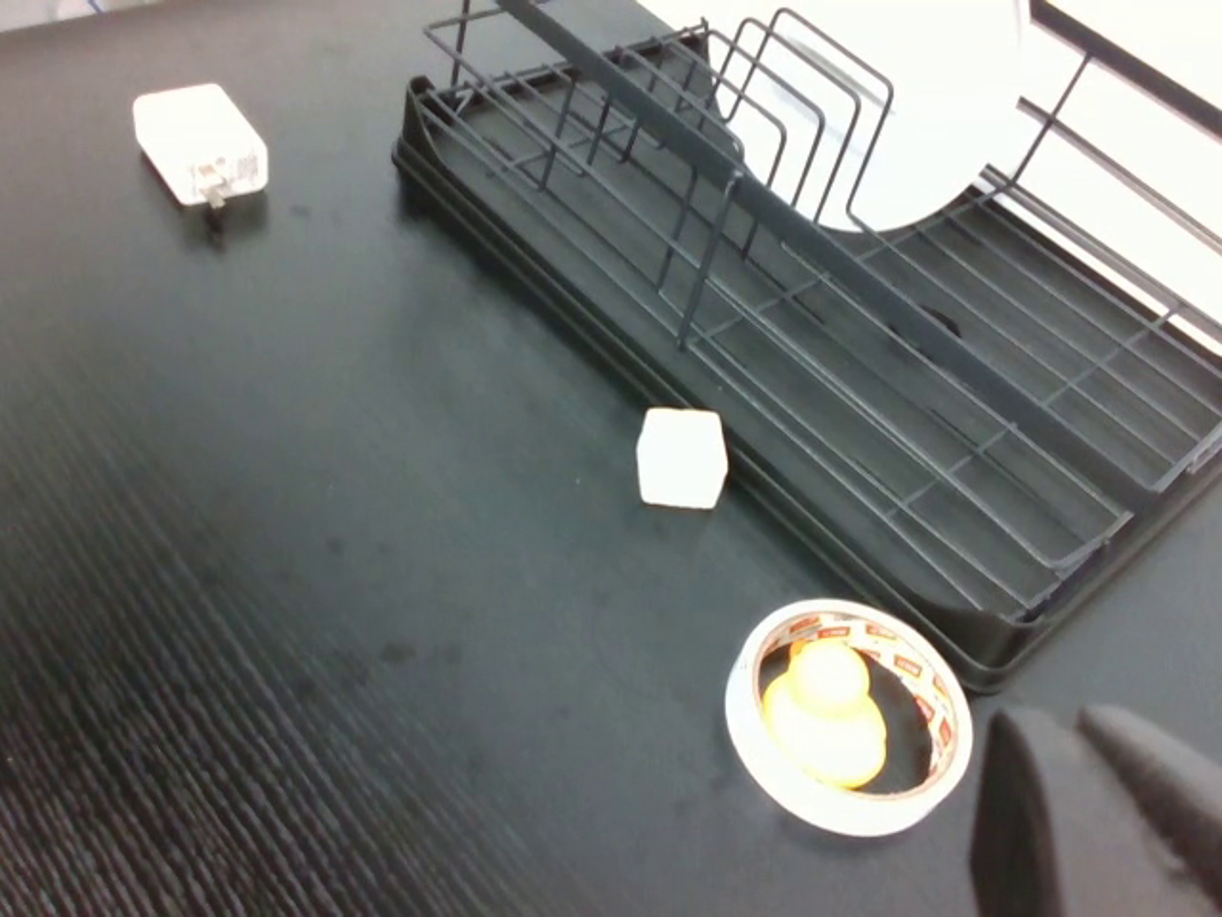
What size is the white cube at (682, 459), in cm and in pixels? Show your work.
True size ≈ 4.5 cm
Opposite edges: (682, 409), (682, 507)
Size in pixels = 507 − 409 = 98 px
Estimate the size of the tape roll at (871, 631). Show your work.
True size ≈ 9.5 cm
Opposite edges: (749, 639), (946, 796)
Size in pixels = √((946 − 749)² + (796 − 639)²) = 252 px
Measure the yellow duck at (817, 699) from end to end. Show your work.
True size ≈ 5.6 cm
Opposite edges: (800, 645), (845, 787)
Size in pixels = √((845 − 800)² + (787 − 645)²) = 149 px
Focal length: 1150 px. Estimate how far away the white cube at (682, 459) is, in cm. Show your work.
Depth = focal length × true size / size in pixels = 1150 × 4.5 / 98 = 52.8 cm
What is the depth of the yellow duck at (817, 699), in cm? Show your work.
Depth = focal length × true size / size in pixels = 1150 × 5.6 / 149 = 43.2 cm
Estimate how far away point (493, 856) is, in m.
0.412
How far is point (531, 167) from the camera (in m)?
0.646
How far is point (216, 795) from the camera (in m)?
0.404
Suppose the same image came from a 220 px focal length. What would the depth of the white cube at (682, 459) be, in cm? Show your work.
Depth = focal length × true size / size in pixels = 220 × 4.5 / 98 = 10.1 cm
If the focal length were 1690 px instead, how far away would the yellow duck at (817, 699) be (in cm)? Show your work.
Depth = focal length × true size / size in pixels = 1690 × 5.6 / 149 = 63.5 cm
